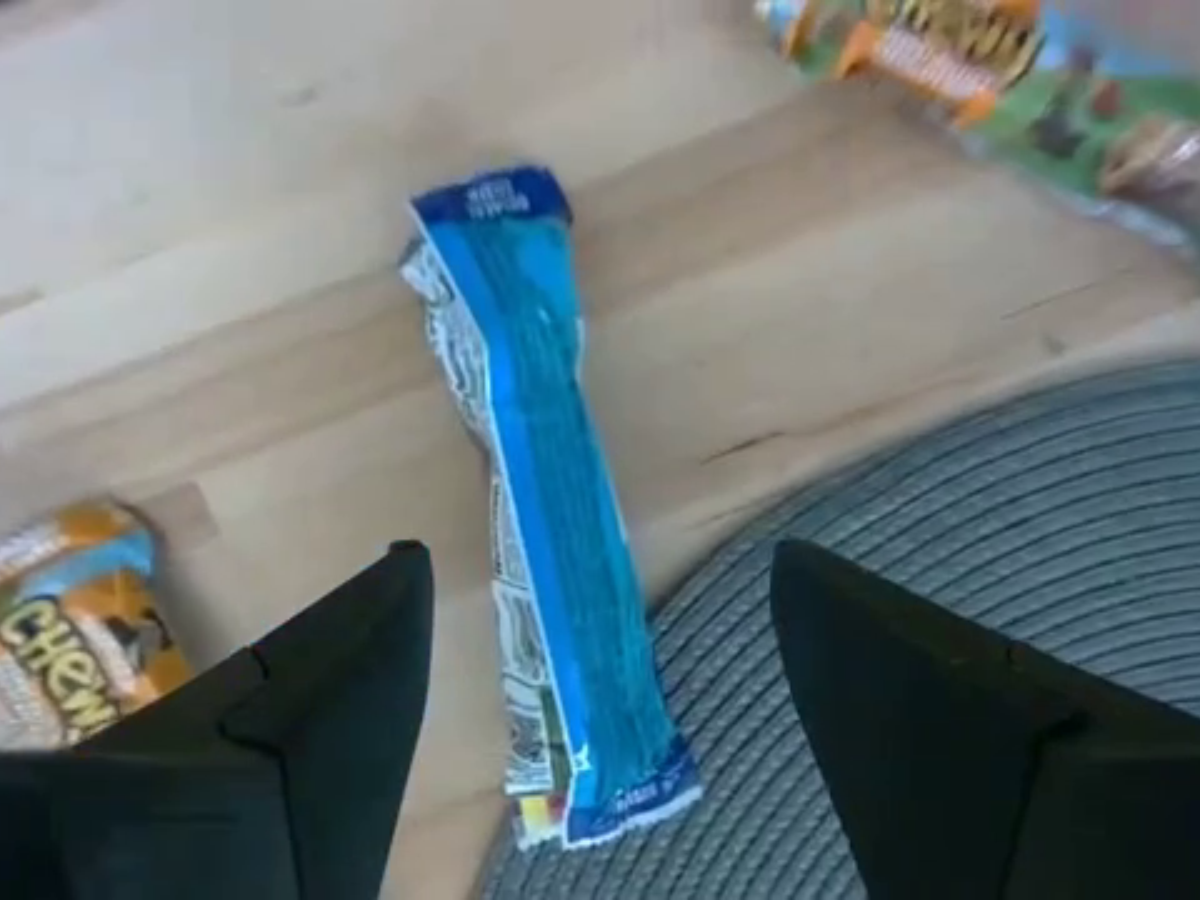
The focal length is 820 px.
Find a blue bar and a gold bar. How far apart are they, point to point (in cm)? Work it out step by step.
Blue bar: at (548, 613), depth ≈ 14.7 cm
Gold bar: at (66, 613), depth ≈ 15.0 cm
Gap in the image plane ≈ 8.9 cm
Depth gap = 15.0 − 14.7 = 0.3 cm
Distance = √(gap in the image plane² + depth gap²) = √(8.9² + 0.3²) = 8.9 cm
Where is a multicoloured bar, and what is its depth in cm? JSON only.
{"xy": [1051, 73], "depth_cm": 14.6}
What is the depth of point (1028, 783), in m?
0.061
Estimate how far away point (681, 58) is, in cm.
16.2
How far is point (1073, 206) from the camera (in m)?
0.172
